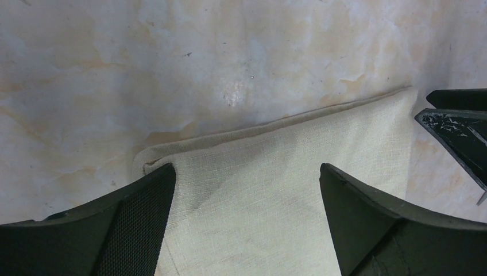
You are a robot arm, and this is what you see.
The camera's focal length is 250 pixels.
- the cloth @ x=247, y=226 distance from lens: 202 mm
